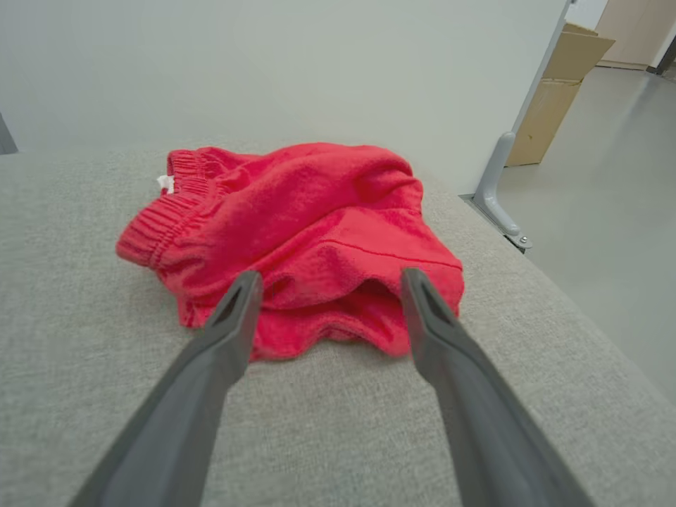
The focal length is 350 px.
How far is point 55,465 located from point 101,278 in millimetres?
93

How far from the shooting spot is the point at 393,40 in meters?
0.597

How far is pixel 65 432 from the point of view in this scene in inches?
4.89

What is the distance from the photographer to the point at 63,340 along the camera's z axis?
151 mm

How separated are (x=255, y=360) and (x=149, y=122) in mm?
538

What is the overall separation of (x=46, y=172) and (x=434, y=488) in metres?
0.325

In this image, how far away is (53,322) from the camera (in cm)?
15.6

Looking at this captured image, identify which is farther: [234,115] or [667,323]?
[667,323]

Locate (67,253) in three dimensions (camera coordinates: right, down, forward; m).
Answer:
(-0.156, 0.000, 0.190)

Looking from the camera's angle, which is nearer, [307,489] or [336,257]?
[307,489]

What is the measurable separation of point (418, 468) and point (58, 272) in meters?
0.202

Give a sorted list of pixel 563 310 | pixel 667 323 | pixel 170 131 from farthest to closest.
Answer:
pixel 667 323, pixel 170 131, pixel 563 310

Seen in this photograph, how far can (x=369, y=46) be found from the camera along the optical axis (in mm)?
590

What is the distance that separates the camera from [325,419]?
144 millimetres

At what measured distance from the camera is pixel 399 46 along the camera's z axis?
23.95 inches

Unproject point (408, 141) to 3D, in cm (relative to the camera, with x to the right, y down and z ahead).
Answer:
(15.0, -23.7, 74.4)

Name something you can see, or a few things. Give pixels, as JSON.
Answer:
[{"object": "garment", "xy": [303, 224]}, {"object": "cardboard box", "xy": [560, 91]}]

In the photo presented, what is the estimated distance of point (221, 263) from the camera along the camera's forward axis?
170mm
